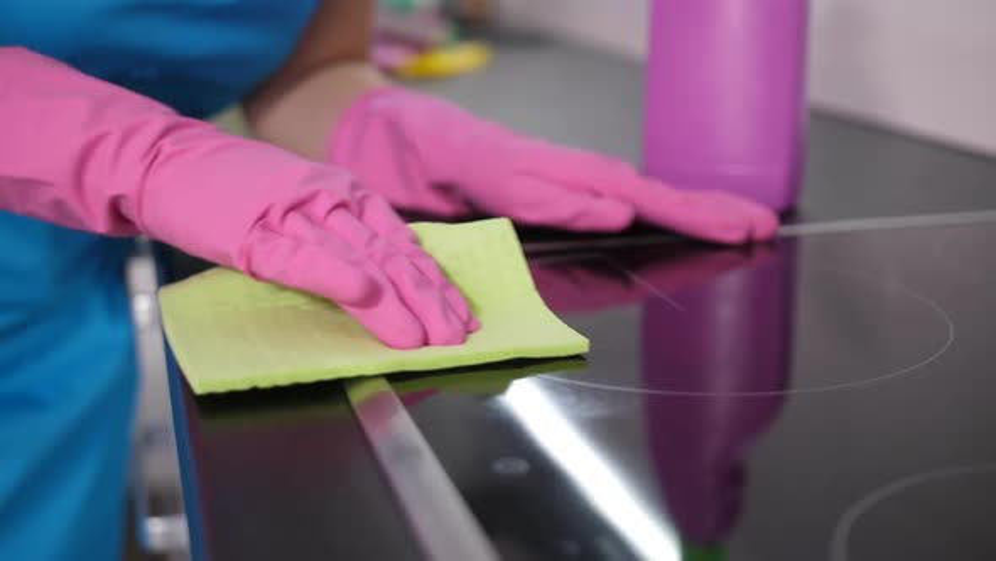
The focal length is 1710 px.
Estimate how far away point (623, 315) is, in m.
0.753
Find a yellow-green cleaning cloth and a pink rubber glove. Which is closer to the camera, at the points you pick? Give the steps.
Yellow-green cleaning cloth: at (335, 343), depth ≈ 69.2 cm
Pink rubber glove: at (517, 173), depth ≈ 88.2 cm
Comparison: 69.2 < 88.2
Closer: yellow-green cleaning cloth
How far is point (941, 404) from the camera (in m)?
0.664
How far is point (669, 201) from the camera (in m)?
0.858
